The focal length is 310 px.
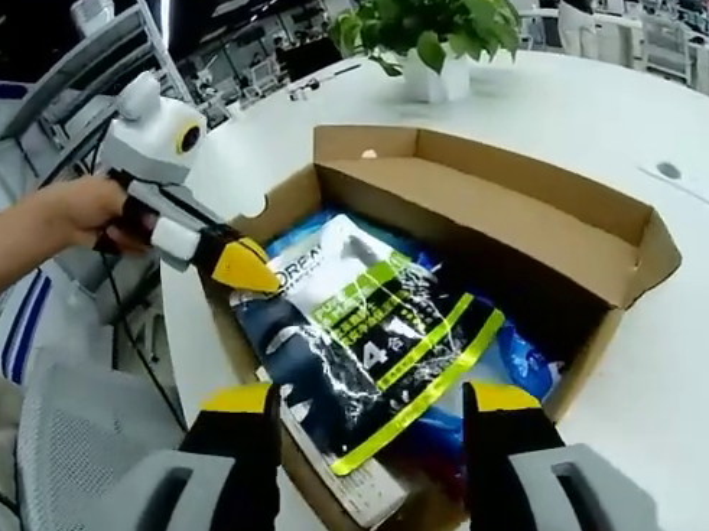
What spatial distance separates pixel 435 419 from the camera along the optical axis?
0.131m

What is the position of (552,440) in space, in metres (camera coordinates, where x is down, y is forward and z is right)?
(0.050, 0.061, 0.054)

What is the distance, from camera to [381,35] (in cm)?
42.7

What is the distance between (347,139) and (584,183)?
0.247 m

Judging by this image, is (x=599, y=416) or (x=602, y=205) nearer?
(x=599, y=416)

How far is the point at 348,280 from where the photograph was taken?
20.3 cm

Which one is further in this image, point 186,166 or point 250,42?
point 250,42

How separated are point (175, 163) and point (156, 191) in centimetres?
3.0

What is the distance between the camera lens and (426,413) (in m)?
0.134

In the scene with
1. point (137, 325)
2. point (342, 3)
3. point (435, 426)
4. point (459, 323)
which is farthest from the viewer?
point (342, 3)

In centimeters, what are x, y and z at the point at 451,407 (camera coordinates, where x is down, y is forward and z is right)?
(7.1, 13.3, 4.7)

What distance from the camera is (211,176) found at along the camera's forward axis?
72.6 centimetres

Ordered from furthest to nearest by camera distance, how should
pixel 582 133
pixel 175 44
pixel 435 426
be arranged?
pixel 175 44, pixel 582 133, pixel 435 426

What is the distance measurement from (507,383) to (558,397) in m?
0.044

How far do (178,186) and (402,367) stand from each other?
9.01 inches

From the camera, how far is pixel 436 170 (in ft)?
1.026

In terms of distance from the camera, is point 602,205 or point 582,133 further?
point 582,133

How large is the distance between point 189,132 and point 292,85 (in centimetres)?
146.1

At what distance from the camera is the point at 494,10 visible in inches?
13.14

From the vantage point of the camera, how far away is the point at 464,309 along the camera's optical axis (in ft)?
0.552

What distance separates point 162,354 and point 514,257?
1.827m

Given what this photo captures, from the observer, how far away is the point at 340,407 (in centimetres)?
14.5

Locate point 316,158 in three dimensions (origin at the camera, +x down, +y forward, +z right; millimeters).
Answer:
(-112, 303, -40)
